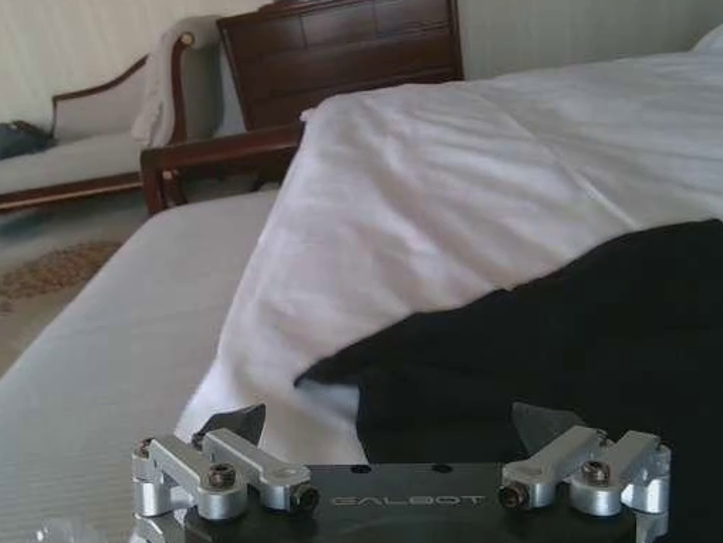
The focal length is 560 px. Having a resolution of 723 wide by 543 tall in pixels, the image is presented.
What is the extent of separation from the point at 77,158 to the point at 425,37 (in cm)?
185.2

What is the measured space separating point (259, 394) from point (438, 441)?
0.445 feet

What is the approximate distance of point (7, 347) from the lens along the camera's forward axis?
6.315 feet

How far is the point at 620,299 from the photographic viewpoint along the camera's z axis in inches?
16.24

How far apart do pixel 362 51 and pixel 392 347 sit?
8.726ft

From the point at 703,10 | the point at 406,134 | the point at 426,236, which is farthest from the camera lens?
the point at 703,10

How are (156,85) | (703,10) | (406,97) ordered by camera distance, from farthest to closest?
(703,10), (156,85), (406,97)

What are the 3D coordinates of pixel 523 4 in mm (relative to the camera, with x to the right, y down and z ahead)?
(904, -1486, 3150)

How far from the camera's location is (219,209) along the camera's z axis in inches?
55.16

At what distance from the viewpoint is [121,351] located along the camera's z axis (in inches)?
32.81

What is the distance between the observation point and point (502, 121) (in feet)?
3.110

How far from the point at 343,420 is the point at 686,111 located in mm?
772

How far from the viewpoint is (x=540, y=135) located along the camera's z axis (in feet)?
2.730

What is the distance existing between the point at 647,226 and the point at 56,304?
7.304ft

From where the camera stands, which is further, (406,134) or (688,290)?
(406,134)

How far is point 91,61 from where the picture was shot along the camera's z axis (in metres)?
3.278

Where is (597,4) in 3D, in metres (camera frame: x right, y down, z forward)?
(1.314, -1.484, 3.140)

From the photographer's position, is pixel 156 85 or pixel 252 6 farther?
pixel 252 6

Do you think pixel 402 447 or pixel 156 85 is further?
pixel 156 85

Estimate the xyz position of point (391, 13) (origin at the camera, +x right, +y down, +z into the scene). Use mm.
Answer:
(144, -1246, 2732)

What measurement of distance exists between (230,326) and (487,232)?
0.904 feet

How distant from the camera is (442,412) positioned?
34.5cm

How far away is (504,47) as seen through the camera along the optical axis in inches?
127.71
